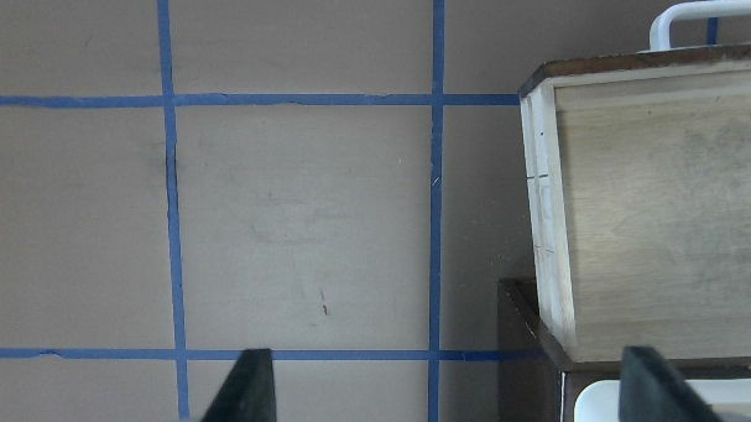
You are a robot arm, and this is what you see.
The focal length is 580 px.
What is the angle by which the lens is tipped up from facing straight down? 8°
